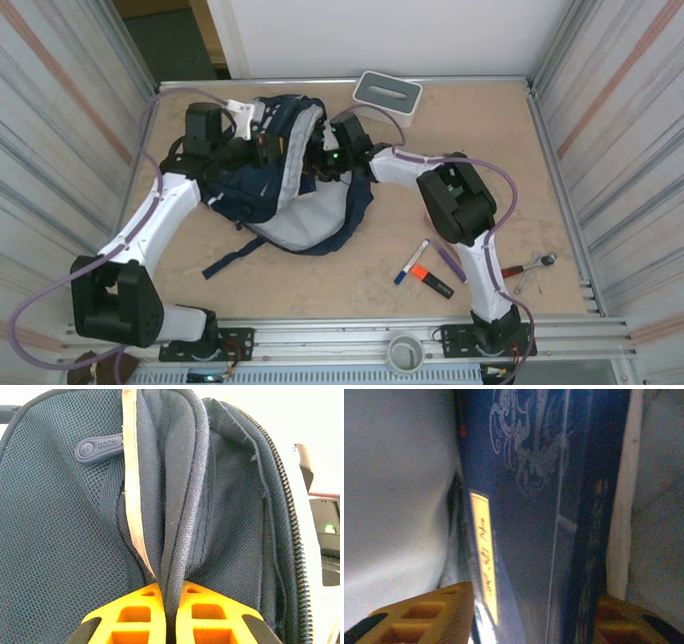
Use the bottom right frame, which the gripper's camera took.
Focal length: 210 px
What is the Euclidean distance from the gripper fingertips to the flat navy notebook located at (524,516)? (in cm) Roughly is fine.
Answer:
3 cm
